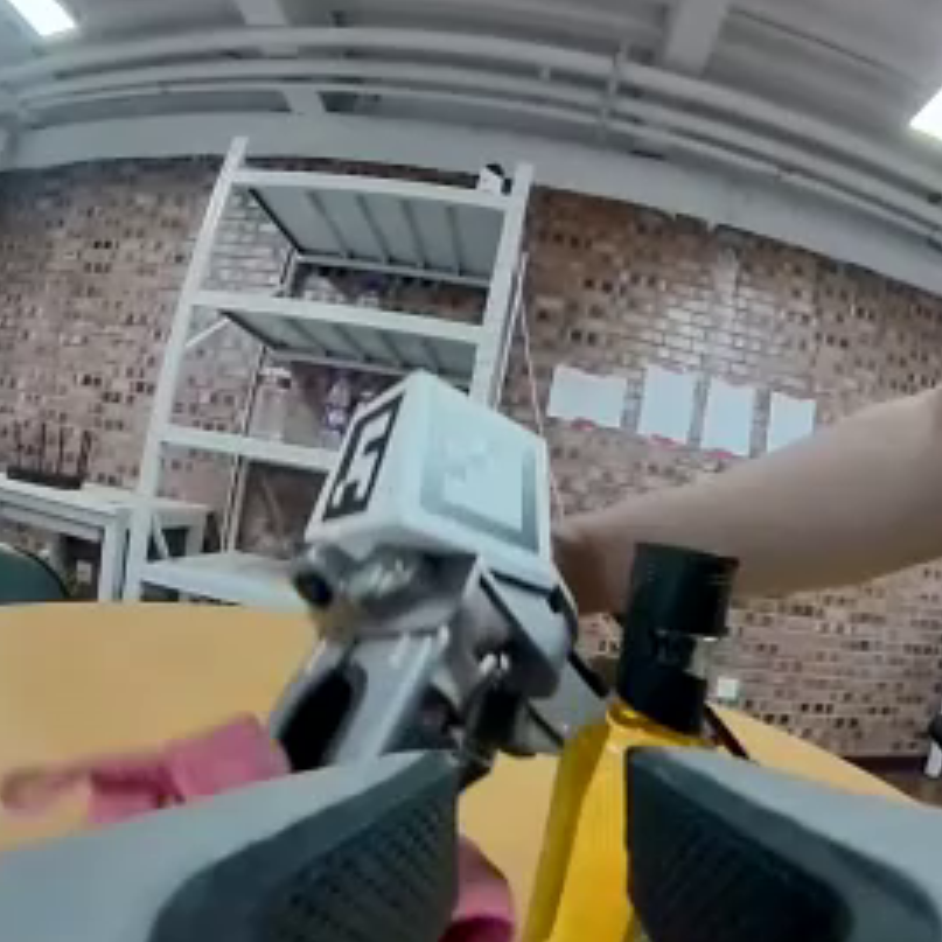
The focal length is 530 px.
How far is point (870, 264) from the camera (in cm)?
222.4
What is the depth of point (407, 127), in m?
2.098
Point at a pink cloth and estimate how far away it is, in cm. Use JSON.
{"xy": [236, 754], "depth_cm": 12.1}
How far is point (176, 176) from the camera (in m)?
2.015
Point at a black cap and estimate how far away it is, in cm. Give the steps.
Pixel: (677, 593)
Opposite edges: (658, 723), (687, 550)
Apparent size = √((687 − 658)² + (723 − 550)²) = 175 px
Actual size ≈ 5.4 cm
Distance = focal length × actual size / apparent size = 530 × 5.4 / 175 = 16.4 cm
